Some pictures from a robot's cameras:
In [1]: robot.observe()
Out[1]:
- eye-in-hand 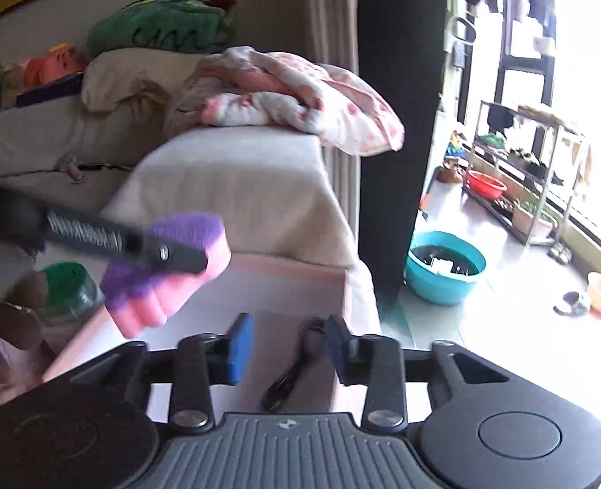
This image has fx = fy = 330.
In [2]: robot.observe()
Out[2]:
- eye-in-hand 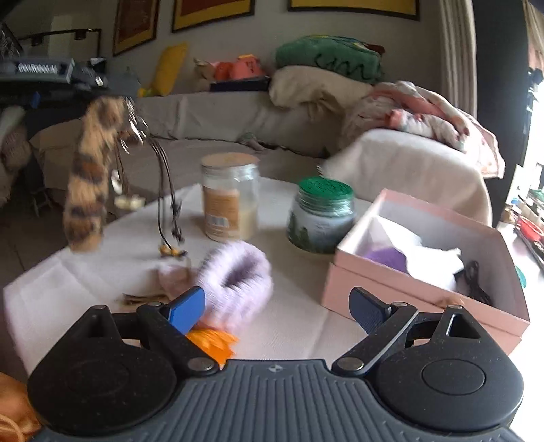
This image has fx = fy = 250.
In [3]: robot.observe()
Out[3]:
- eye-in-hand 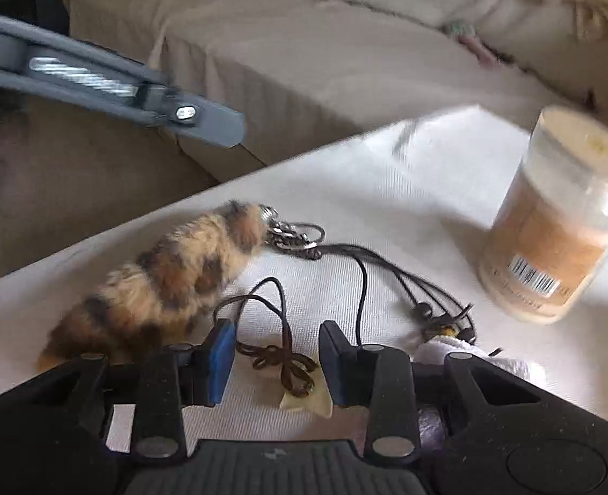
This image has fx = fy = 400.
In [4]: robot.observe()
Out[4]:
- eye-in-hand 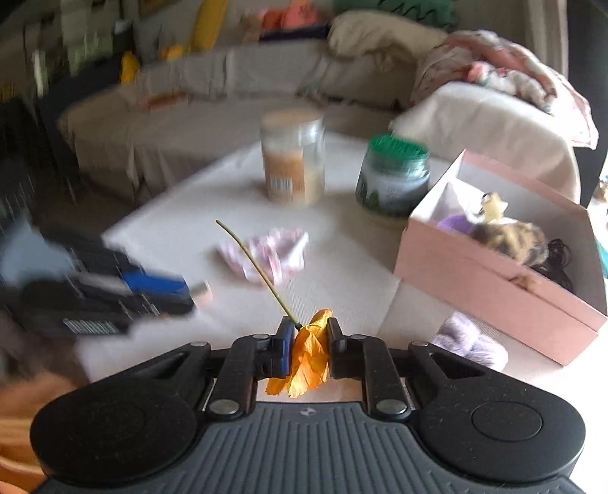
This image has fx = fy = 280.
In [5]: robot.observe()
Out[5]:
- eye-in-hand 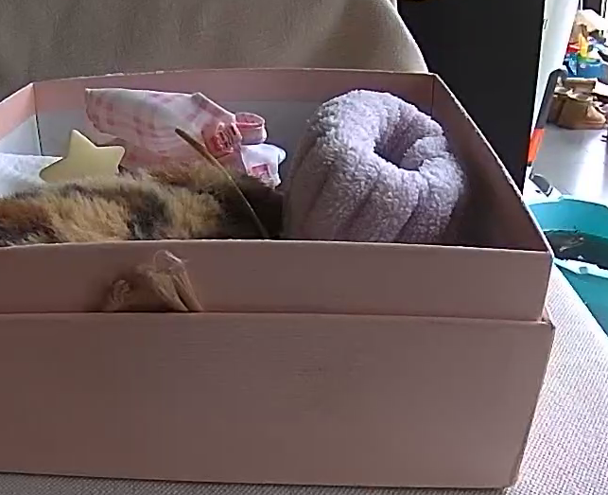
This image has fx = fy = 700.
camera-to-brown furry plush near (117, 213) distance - 17.7 cm.
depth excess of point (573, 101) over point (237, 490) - 260.4 cm.
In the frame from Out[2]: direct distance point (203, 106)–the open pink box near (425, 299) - 139.4 cm.
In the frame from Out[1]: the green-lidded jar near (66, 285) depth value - 23.5 cm.
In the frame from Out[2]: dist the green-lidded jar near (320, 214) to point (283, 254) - 7.2 cm.
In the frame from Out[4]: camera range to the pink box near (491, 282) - 18.6 cm.
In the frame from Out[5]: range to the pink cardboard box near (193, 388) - 16.2 cm.
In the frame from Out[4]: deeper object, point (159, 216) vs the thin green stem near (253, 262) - Point (159, 216).
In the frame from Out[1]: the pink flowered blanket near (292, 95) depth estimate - 50.1 cm.
